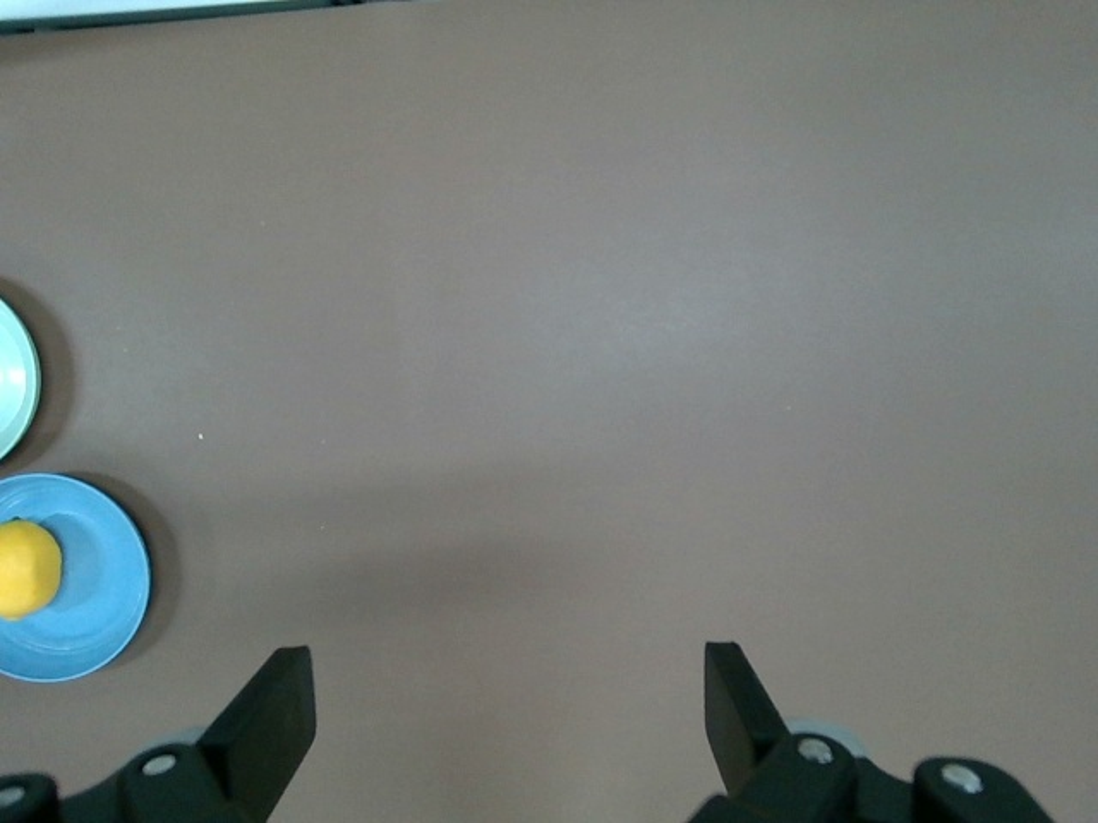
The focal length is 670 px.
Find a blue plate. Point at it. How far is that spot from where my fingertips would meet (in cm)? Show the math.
Where the fingertips would meet: at (509, 655), depth: about 16.4 cm
Blue plate: at (95, 582), depth: about 63.4 cm
Forward = object depth - fingertip depth = 63.4 - 16.4 = 47.0 cm
Right of the fingertips: about -43.1 cm
Down from the fingertips: about 10.2 cm
Straight-line distance = sqrt(forward^2 + right^2 + down^2) = sqrt(47.0^2 + (-43.1)^2 + 10.2^2) = 64.6 cm
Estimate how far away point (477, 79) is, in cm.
60.9
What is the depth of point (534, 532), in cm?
63.4
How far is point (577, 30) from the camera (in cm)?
60.5
